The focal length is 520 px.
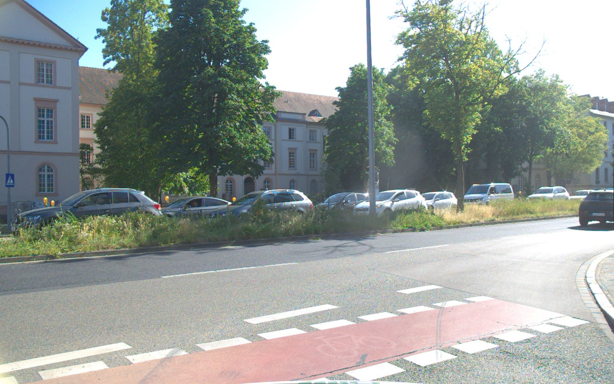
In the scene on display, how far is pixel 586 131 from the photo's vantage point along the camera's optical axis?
7000 centimetres

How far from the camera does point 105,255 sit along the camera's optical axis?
40.1 ft

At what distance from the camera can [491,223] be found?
23.5 meters

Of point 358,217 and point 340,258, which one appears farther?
point 358,217

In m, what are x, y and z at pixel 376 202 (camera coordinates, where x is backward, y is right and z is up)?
(-23.88, 2.96, -0.59)

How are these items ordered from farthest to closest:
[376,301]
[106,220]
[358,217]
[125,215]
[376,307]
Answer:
[358,217] → [125,215] → [106,220] → [376,301] → [376,307]

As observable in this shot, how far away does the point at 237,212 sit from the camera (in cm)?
1611

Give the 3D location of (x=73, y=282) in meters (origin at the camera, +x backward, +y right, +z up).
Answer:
(-8.82, -4.08, -1.51)

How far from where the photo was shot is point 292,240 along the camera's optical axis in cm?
1597

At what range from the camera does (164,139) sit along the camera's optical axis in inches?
1450

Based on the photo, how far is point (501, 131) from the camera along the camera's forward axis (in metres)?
52.5

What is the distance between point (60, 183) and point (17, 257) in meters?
31.3

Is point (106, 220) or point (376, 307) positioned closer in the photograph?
point (376, 307)

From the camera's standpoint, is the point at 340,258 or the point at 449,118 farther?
the point at 449,118

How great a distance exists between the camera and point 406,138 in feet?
190

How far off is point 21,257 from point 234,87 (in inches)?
1004

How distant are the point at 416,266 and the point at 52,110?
3690 cm

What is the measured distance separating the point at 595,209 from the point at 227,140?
23076mm

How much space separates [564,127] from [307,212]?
51750mm

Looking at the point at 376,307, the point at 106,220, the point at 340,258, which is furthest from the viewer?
the point at 106,220

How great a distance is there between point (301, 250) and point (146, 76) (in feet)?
116

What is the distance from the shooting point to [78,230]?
42.3 feet

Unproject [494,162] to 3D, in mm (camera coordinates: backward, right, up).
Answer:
(-69960, 24722, 3442)
